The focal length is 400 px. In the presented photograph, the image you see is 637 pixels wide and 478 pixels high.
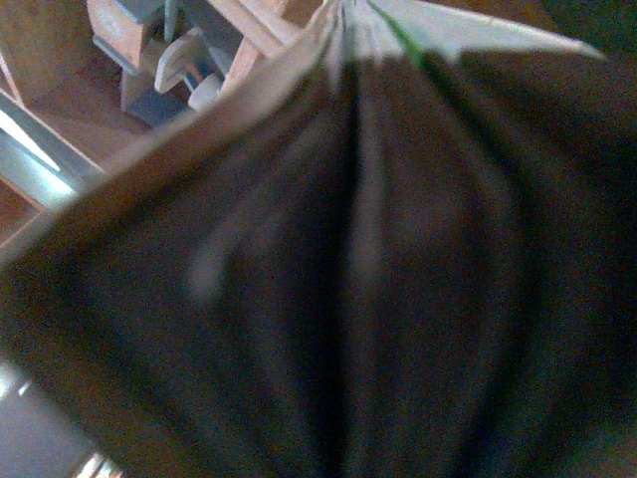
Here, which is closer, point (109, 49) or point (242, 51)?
point (242, 51)

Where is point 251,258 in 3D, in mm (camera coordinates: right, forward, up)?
(-15, 90, -3)

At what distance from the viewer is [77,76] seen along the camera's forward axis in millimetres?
705

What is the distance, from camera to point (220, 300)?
0.278 ft

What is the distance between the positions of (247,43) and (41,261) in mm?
267

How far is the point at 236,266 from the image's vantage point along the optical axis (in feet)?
0.290

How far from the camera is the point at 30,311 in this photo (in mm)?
78

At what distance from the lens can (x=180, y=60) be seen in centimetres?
48.0

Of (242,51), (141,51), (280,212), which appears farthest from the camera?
(141,51)

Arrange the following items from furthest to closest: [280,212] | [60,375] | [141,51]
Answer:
1. [141,51]
2. [280,212]
3. [60,375]

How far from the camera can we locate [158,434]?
0.252 feet

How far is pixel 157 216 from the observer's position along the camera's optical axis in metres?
0.091

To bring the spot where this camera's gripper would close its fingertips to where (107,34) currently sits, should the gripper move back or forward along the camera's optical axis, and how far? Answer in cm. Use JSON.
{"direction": "forward", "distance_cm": 38.6}

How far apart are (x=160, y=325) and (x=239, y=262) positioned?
21 millimetres

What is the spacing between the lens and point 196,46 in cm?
47.4

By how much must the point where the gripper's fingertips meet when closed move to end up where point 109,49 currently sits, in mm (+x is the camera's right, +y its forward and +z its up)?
(-277, 405, 273)

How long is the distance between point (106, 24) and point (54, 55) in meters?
0.224

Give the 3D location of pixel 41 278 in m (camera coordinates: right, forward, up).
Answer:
(-0.056, 0.079, -0.007)

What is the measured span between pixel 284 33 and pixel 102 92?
601 millimetres

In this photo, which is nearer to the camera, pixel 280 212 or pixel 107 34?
pixel 280 212

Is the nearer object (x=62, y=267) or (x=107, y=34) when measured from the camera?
(x=62, y=267)

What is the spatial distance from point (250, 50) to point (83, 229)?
0.845 ft

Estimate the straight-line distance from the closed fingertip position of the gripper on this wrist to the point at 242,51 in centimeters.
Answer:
27.3

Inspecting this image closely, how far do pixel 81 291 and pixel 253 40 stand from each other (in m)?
0.263

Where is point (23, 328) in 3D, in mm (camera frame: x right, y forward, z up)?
(-58, 77, -17)

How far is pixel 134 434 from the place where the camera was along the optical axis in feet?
0.250
